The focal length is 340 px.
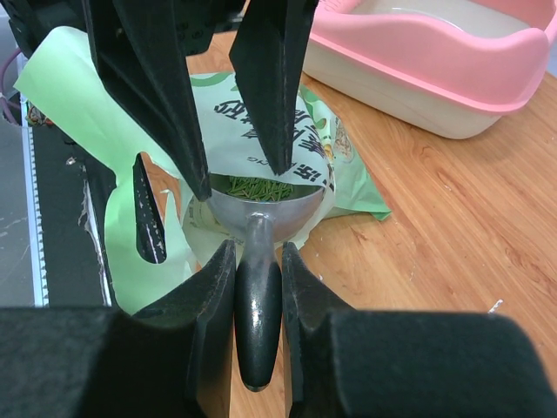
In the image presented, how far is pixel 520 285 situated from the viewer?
0.372m

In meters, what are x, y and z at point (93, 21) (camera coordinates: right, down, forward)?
(-0.070, -0.071, 0.128)

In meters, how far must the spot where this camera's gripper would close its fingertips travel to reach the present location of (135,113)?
0.091

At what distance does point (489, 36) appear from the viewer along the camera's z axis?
560 mm

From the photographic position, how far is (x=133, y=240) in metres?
0.215

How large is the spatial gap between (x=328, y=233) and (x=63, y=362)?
0.371 meters

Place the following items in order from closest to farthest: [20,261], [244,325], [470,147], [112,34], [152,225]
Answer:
[244,325] < [112,34] < [152,225] < [20,261] < [470,147]

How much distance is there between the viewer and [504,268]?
38.2 centimetres

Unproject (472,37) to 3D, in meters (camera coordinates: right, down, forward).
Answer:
(0.222, -0.191, 0.378)

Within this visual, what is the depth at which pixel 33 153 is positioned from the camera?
42.5 cm

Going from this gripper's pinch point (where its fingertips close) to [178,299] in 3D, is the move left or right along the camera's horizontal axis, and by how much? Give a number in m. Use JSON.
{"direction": "left", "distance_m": 0.018}

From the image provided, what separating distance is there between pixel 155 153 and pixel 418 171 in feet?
1.156

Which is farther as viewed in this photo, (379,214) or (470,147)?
(470,147)

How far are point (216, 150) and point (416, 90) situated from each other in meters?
0.323

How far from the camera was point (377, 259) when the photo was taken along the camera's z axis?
37.9 cm

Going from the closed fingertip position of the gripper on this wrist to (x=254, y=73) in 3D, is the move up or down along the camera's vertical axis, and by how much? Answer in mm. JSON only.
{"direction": "up", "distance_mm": 88}

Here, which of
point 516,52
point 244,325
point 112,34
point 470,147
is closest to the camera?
point 244,325

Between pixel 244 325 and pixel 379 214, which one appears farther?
pixel 379 214

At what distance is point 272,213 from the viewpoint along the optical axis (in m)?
0.185

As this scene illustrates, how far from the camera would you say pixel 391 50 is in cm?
42.4

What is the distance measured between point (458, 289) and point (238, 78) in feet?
1.062

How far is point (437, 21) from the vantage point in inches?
15.20

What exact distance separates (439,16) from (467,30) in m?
0.055

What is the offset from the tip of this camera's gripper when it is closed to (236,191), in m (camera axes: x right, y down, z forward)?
(-0.016, -0.029, 0.045)

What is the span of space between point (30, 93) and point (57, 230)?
0.182 meters

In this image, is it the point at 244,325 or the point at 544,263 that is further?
the point at 544,263

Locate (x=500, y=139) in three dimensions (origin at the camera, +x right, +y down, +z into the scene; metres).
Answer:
(0.334, -0.099, 0.497)
